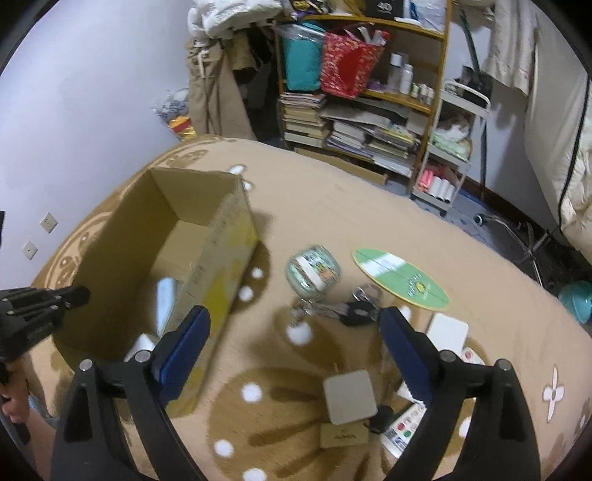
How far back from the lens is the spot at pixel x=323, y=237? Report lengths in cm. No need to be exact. 30 cm
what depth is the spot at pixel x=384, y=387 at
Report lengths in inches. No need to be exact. 8 in
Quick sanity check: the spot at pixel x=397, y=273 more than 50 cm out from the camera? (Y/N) N
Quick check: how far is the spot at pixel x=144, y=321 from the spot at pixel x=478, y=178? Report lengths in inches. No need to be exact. 55 in
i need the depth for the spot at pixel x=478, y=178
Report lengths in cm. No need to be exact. 87 cm
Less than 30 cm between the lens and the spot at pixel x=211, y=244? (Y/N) Y
